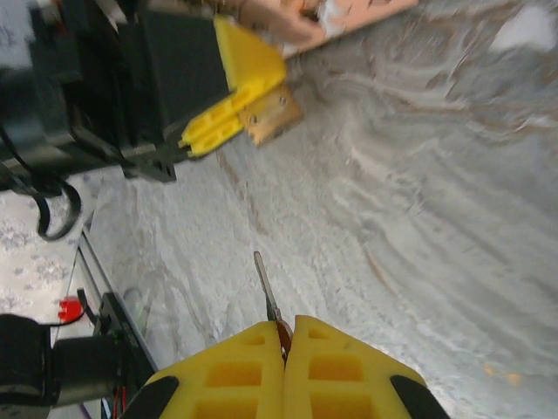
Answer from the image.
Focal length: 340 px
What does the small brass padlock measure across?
2.0cm.
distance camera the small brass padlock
17.2cm.
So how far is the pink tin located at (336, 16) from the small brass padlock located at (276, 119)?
5.9cm.
